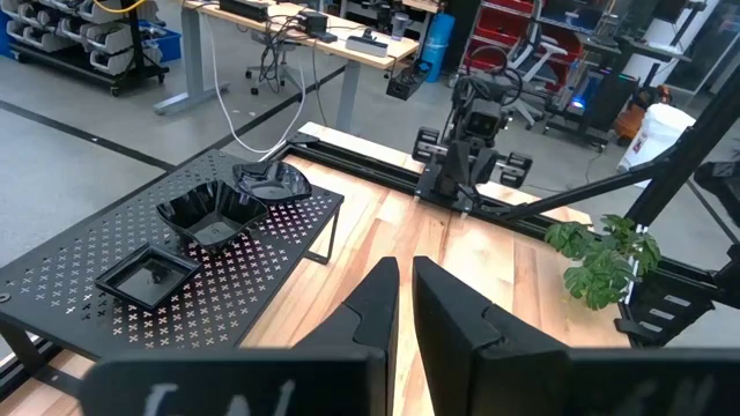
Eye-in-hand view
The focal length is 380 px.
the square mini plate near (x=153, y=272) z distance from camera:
35.3 centimetres
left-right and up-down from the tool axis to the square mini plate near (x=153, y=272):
22.0 centimetres to the left and 11.9 centimetres down
